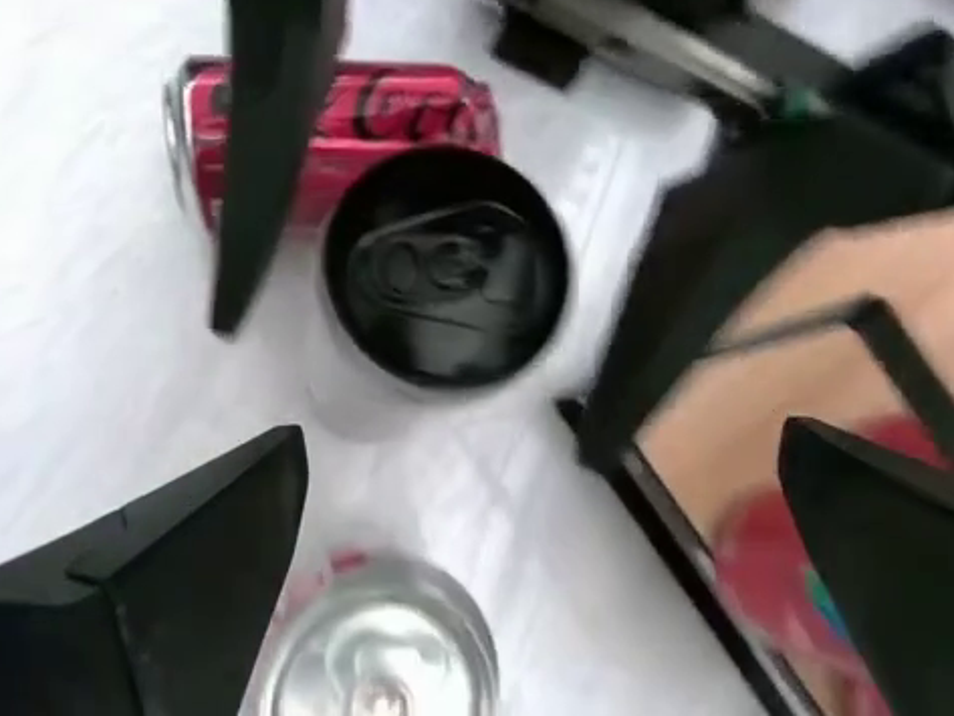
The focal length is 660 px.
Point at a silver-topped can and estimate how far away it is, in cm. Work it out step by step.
Position in the image: (376, 646)
Edge pixels: (281, 633), (489, 633)
Span in pixels = 489 - 281 = 208 px
Actual span ≈ 4.9 cm
Depth = focal length * actual span / span in pixels = 660 * 4.9 / 208 = 15.5 cm
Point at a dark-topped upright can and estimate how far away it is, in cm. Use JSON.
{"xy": [440, 273], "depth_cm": 13.5}
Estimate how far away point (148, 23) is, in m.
0.285
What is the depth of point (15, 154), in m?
0.260
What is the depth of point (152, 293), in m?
0.265
